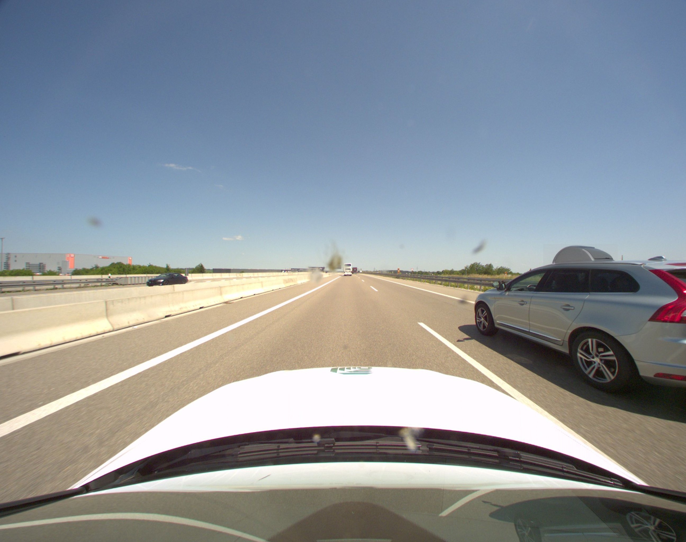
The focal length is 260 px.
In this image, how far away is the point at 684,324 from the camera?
7.94ft

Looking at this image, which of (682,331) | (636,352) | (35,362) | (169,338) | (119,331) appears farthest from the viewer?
(119,331)

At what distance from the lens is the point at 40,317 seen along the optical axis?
17.4 feet

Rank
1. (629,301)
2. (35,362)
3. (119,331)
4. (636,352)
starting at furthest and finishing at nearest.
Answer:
(119,331)
(35,362)
(629,301)
(636,352)

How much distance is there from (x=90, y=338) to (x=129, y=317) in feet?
4.41

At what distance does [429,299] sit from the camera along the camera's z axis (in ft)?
43.7

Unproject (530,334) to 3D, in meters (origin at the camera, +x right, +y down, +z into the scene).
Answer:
(3.22, 1.13, 4.53)

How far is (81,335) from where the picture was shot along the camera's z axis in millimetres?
5911

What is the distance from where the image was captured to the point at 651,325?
106 inches

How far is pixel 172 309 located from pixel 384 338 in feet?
25.5

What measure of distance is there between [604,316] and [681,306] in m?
0.67

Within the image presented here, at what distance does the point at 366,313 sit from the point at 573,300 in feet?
20.1

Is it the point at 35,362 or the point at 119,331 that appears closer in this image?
the point at 35,362

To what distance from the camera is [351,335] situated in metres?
6.13

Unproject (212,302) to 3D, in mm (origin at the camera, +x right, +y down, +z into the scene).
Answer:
(-6192, 1487, 11704)

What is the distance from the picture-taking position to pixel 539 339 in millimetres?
4327

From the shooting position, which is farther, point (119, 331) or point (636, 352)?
point (119, 331)

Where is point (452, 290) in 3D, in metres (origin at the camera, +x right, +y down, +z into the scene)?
(7.68, 1.54, 18.75)

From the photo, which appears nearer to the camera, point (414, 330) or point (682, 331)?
point (682, 331)

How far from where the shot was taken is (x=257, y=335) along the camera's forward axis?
245 inches

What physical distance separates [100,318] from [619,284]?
1033 cm

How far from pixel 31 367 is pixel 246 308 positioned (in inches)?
257

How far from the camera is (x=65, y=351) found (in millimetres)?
5094
